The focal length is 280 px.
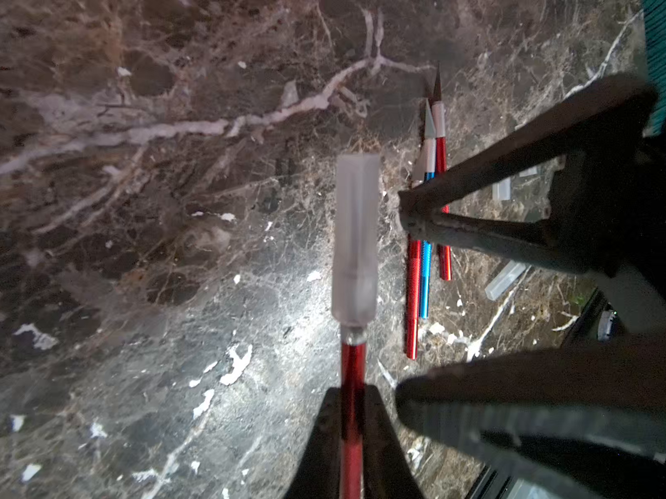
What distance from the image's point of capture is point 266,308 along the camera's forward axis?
0.152 metres

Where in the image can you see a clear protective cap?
(355,237)

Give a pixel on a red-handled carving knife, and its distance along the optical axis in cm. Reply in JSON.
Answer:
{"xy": [352, 371], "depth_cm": 8.0}

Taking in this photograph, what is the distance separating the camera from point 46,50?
10.5cm

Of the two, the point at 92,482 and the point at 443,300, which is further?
the point at 443,300

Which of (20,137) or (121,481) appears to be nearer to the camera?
(20,137)

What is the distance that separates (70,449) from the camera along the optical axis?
0.124 metres

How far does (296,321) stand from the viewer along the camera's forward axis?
161 mm

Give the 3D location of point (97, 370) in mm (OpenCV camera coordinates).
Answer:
(-98, 47, 125)

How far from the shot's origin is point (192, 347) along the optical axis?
0.139 metres

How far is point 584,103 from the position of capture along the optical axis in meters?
0.083

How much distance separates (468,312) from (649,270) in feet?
0.481

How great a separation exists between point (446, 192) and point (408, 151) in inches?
3.55

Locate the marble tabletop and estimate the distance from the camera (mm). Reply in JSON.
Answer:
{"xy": [131, 259], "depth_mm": 125}

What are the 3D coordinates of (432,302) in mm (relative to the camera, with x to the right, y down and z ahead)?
(75, 37, 207)

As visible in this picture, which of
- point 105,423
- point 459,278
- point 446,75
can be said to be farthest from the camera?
point 459,278

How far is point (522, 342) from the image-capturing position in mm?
268

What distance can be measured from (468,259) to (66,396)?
242 millimetres

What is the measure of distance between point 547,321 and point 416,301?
200 millimetres

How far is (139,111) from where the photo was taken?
0.390ft
